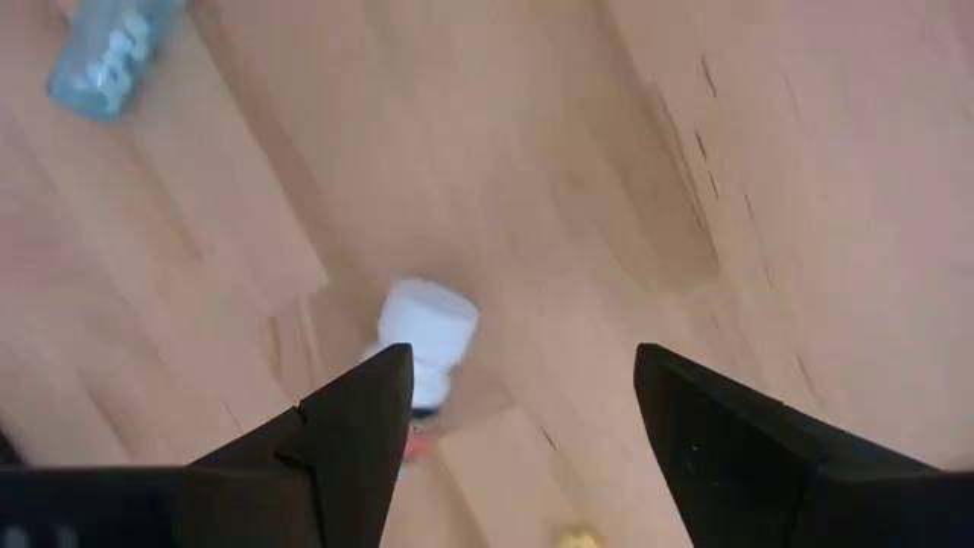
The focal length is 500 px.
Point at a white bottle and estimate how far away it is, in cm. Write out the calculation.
Position in the image: (428, 318)
Edges: (378, 325), (460, 362)
Apparent size = √((460 - 378)² + (362 - 325)²) = 90 px
Physical size ≈ 3.3 cm
Distance from the camera = focal length · physical size / apparent size = 500 · 3.3 / 90 = 18.3 cm
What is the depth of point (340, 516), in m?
0.066
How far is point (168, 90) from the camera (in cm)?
19.3
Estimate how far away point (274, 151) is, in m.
0.193
